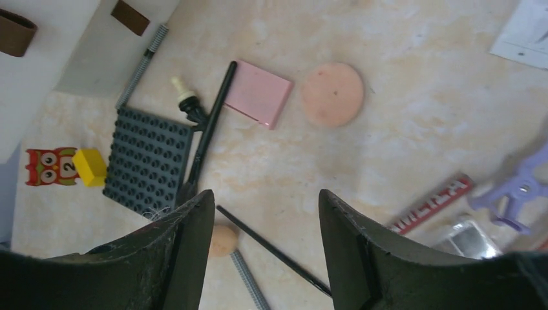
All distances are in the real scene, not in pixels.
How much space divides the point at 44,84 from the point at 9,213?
0.537 m

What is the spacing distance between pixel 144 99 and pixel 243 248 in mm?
230

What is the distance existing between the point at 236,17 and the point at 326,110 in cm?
15.2

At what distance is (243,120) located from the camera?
0.990 ft

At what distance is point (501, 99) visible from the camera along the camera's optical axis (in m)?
0.207

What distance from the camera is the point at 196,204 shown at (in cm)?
11.6

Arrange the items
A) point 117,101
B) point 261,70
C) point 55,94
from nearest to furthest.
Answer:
point 261,70 < point 117,101 < point 55,94

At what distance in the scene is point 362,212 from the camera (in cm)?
25.1

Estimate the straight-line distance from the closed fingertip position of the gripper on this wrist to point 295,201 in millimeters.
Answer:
133

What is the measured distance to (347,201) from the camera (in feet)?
0.839

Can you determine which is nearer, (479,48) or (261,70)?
(479,48)

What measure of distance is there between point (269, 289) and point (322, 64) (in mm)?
231

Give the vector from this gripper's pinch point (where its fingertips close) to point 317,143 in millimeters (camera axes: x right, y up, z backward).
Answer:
(45, 33, -118)

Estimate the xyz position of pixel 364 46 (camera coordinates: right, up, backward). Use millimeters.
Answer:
(81, 98, -248)

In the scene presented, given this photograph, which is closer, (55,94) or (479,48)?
(479,48)

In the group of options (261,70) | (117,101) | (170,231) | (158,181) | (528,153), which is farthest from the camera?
(117,101)

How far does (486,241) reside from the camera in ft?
0.690

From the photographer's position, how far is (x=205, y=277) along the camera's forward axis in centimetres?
32.5

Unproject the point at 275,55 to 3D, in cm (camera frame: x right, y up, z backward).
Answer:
(0.1, 10.4, -28.5)

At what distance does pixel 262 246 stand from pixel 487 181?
0.208 meters

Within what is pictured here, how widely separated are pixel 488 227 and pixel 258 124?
0.218 m

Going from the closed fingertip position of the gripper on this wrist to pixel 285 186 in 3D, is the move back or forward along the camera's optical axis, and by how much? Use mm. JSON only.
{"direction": "forward", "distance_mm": 132}

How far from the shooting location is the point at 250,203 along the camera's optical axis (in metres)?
0.299

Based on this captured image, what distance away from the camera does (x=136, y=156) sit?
0.356 m

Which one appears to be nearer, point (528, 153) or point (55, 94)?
point (528, 153)

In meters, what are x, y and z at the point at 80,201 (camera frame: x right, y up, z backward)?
(-0.298, -0.068, -0.424)

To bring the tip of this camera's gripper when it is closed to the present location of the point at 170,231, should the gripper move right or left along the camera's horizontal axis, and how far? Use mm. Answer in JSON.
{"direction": "left", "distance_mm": 29}
